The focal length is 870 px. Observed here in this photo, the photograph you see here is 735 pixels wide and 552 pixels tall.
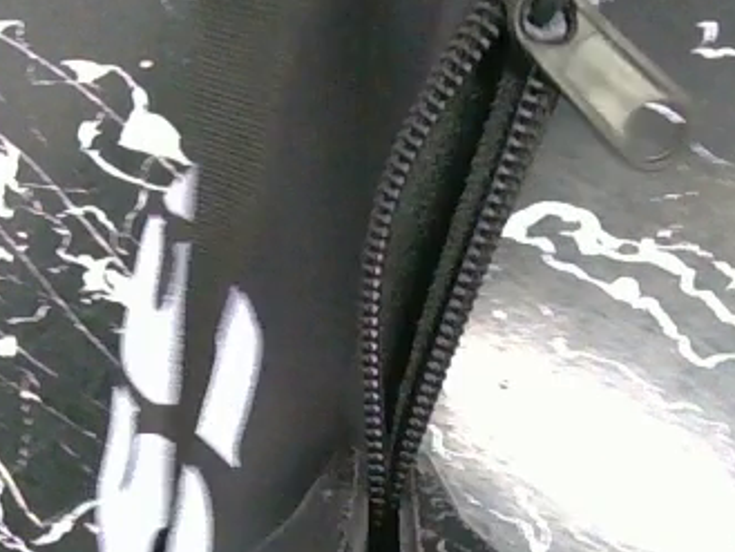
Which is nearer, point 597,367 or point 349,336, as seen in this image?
point 349,336

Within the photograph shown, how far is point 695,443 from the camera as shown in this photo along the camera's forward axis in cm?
26.1

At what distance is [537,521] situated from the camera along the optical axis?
26.0 cm

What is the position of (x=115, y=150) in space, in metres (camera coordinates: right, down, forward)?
(-0.079, -0.039, 0.282)

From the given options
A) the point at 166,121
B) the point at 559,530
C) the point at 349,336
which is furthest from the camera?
the point at 166,121

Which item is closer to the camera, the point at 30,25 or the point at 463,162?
the point at 463,162

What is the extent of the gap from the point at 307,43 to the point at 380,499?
7.6 centimetres

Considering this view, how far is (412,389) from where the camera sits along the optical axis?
11.5cm

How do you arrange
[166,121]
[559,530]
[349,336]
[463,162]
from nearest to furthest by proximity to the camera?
[463,162] → [349,336] → [559,530] → [166,121]

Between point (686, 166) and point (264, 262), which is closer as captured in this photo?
point (264, 262)

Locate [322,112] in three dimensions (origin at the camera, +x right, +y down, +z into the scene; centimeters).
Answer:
(-0.7, -2.6, 14.6)

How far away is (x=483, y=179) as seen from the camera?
108 mm

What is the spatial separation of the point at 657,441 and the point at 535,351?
47 mm

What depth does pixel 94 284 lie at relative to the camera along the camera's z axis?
27.6 cm

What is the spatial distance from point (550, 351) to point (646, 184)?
2.38 inches

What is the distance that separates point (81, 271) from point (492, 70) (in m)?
0.200

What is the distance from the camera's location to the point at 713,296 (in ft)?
0.876

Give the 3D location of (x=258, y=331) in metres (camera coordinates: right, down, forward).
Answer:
(-0.020, 0.010, 0.157)

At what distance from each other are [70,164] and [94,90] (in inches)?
0.97

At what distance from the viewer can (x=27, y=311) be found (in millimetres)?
275

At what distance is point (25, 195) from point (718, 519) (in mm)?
238

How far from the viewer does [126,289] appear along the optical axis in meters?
0.275

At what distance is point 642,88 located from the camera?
0.341ft
